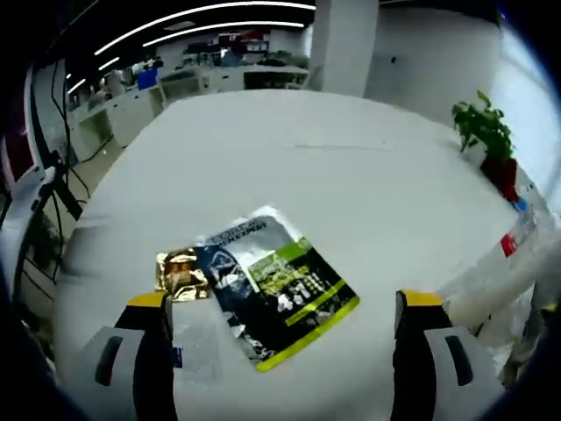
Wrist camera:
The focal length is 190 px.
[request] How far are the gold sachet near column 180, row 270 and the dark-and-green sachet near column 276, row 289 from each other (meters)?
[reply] 0.106 meters
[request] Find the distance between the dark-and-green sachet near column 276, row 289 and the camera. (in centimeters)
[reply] 16.7 centimeters
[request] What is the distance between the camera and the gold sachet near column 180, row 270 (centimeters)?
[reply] 17.1 centimeters
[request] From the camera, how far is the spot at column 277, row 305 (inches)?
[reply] 6.1 inches
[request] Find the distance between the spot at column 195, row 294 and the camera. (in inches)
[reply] 6.2 inches
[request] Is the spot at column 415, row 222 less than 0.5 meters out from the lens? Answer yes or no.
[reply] Yes
